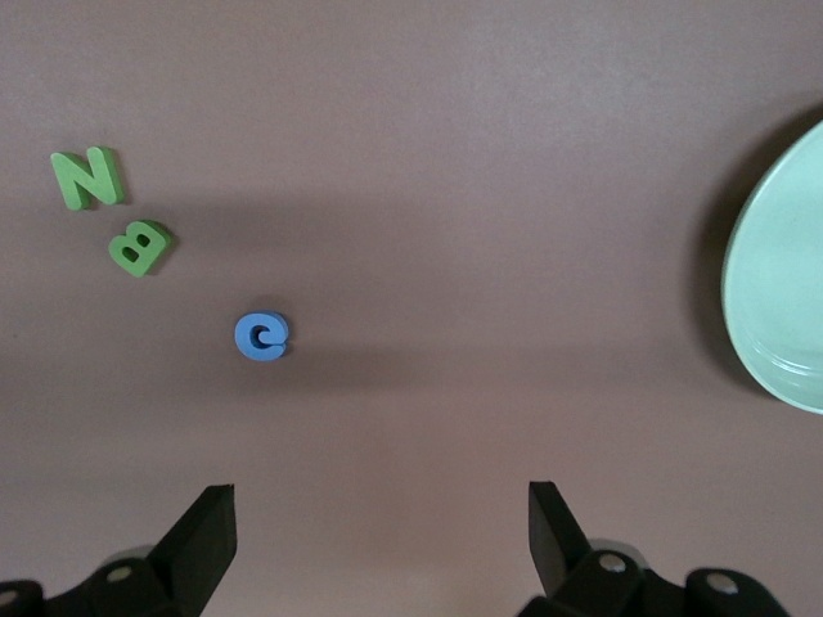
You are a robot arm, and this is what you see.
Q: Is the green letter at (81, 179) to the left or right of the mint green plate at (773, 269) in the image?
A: left
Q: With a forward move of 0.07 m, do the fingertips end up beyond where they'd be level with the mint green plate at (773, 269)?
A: no
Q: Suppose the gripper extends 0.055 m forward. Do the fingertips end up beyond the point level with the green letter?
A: no
